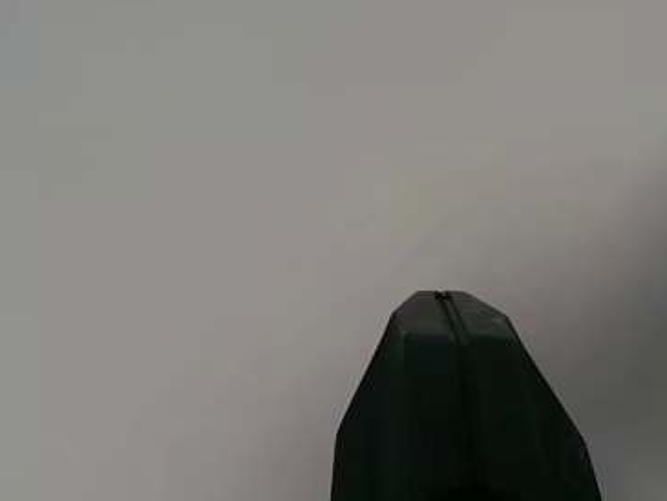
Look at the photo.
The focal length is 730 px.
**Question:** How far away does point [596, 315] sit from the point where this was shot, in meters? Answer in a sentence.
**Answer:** Point [596, 315] sits about 0.149m away.

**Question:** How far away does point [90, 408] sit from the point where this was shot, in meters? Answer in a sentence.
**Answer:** Point [90, 408] sits about 0.201m away.

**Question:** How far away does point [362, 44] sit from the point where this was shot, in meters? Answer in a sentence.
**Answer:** Point [362, 44] sits about 0.211m away.

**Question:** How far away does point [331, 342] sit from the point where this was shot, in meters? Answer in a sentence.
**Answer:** Point [331, 342] sits about 0.175m away.

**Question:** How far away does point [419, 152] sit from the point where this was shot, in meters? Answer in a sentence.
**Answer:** Point [419, 152] sits about 0.187m away.

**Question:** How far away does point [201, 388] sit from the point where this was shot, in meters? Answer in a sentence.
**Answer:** Point [201, 388] sits about 0.187m away.

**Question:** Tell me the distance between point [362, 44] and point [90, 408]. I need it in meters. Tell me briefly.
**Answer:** Around 0.128m.

